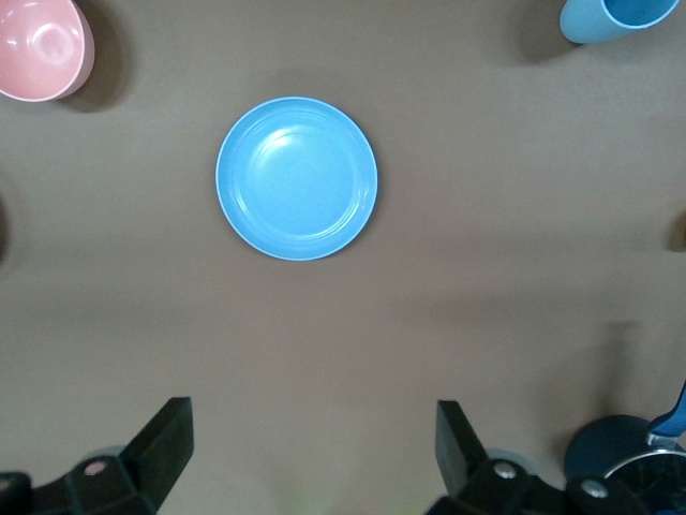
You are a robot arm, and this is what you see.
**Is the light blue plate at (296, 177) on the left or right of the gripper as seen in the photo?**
left

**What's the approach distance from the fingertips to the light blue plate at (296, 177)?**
about 0.38 m

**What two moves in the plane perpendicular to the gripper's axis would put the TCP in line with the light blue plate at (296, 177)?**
left 0.05 m / up 0.12 m

